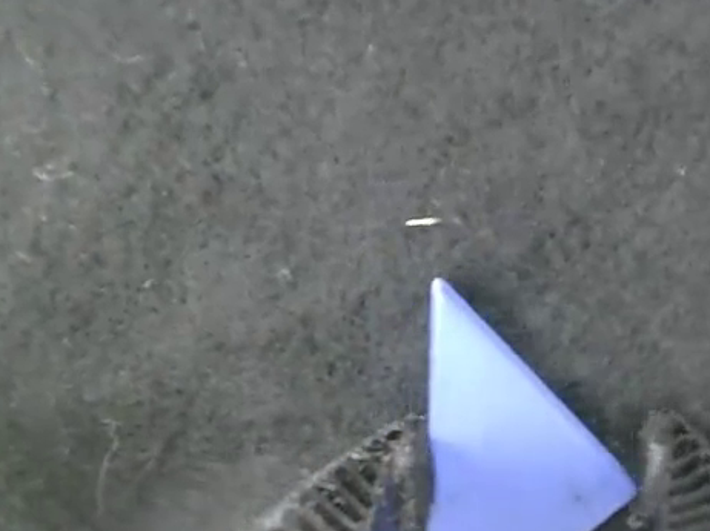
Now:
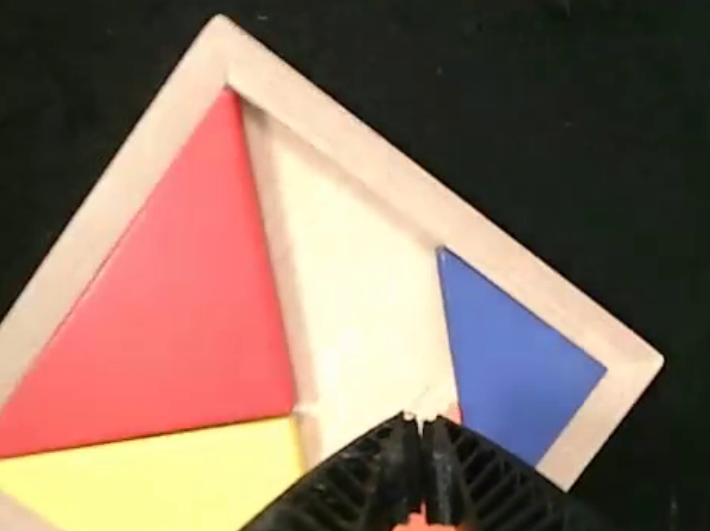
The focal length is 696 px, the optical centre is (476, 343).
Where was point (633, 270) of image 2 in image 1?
out of view
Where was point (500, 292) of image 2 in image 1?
out of view
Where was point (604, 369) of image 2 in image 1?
out of view
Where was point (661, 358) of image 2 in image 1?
out of view
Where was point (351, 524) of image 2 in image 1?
on the gripper
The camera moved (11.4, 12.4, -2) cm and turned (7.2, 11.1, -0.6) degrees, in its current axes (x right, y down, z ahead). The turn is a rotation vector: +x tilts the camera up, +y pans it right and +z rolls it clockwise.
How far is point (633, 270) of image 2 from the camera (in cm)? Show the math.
In image 1: out of view, so can't triangulate
Estimated depth ≈ 16.7 cm
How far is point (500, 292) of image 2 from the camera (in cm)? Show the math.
In image 1: out of view, so can't triangulate
Estimated depth ≈ 16.3 cm
